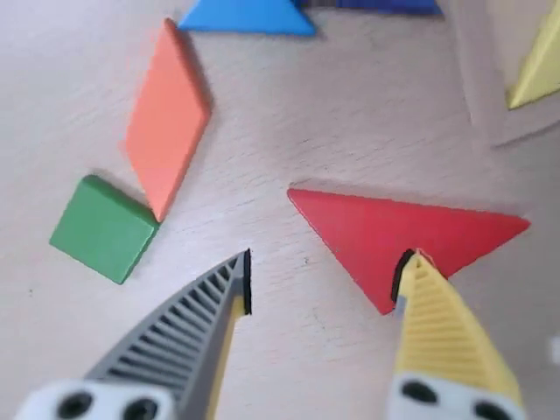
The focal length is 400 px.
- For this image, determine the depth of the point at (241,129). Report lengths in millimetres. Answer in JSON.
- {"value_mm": 153}
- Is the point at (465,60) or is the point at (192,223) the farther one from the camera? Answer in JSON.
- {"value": "point at (192,223)"}
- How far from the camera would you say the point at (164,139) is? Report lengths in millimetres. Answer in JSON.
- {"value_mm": 148}
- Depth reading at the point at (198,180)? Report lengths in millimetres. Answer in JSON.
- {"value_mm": 161}
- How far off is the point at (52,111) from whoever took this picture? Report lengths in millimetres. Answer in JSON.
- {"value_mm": 154}
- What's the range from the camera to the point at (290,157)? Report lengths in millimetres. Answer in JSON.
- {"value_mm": 155}
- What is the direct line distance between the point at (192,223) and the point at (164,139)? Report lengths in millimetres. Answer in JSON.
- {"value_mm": 38}
